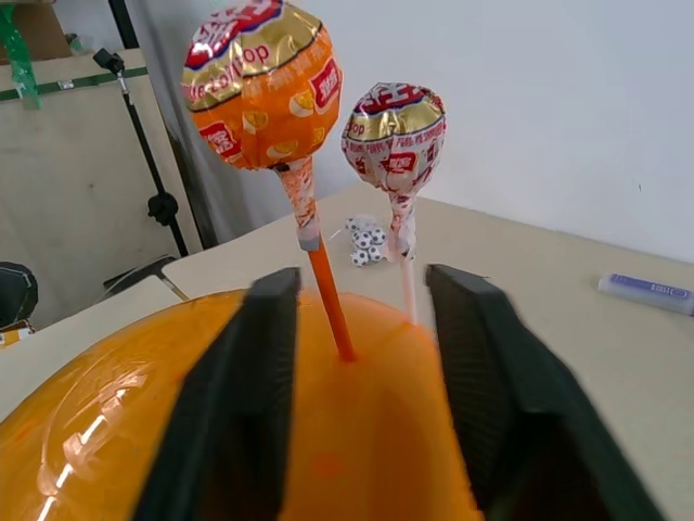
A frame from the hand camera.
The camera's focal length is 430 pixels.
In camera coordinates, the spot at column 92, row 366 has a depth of 14.6 centimeters.
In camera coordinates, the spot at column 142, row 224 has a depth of 100.2 centimeters.
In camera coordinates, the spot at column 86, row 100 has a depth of 85.7 centimeters.
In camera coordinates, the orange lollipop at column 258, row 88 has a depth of 9.4 centimeters.
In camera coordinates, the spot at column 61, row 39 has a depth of 86.4 centimeters.
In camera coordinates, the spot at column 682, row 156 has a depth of 42.1 centimeters.
